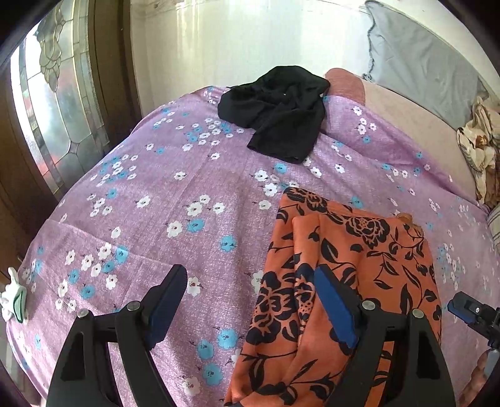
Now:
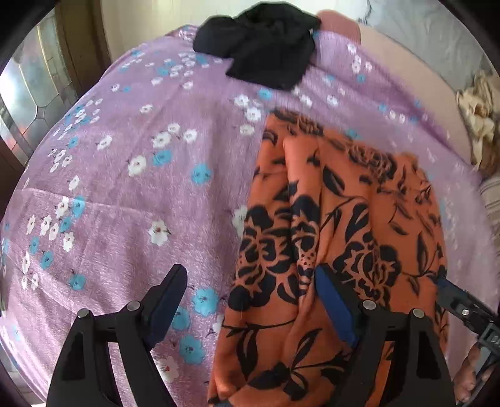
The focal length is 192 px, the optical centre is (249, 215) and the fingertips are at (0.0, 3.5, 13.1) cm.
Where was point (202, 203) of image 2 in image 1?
[228, 267]
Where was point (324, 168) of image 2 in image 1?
[322, 241]
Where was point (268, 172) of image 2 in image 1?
[279, 246]
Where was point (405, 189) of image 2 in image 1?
[396, 248]
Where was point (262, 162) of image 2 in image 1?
[275, 238]
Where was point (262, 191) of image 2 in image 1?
[274, 261]
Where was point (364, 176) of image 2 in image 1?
[355, 245]
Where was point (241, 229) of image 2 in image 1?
[257, 288]
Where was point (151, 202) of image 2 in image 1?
[187, 262]
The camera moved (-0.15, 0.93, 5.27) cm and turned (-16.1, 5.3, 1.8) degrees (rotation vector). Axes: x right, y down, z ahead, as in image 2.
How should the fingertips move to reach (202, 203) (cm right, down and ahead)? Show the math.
In image 1: (228, 267)
Lens distortion: small
Corrected for the turn = (228, 267) rotated by (16.1, -5.3, -1.8) degrees = (212, 213)
Disparity in x = 212 - 202 = 10 px
Pixels from centre = 212 - 249 = -37 px
Depth = (focal length * move right - pixels from centre * move ahead) / disparity = (192 * (-0.15) - (-37) * 5.27) / 10 = (-28.8 - (-194.99)) / 10 = 166.19 / 10 = 16.6 cm
Right of the camera = (x - centre x) * depth / focal length = (202 - 249) * 16.6 / 192 = -4.1 cm
Down from the camera = (y - centre y) * depth / focal length = (203 - 215) * 16.6 / 192 = -1.0 cm
From the fingertips = (right, down, depth) - fingertips = (-4.1, -1.0, 16.6) - (0.0, 3.5, 13.1) = (-4.1, -4.5, 3.5) cm
Would the fingertips close on that exact spot? no
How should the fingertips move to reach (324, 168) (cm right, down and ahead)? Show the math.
In image 1: (322, 241)
Lens distortion: small
Corrected for the turn = (322, 241) rotated by (16.1, -5.3, -1.8) degrees = (302, 185)
Disparity in x = 302 - 324 = -22 px
Pixels from centre = 302 - 249 = 53 px
Depth = (focal length * move right - pixels from centre * move ahead) / disparity = (192 * (-0.15) - 53 * 5.27) / (-22) = (-28.8 - 279.31) / (-22) = -308.11 / (-22) = 14.0 cm
Right of the camera ~ 5.9 cm
Down from the camera ~ -3.7 cm
From the fingertips = (right, down, depth) - fingertips = (5.9, -3.7, 14.0) - (0.0, 3.5, 13.1) = (5.9, -7.2, 0.9) cm
Would the fingertips close on that exact spot? no
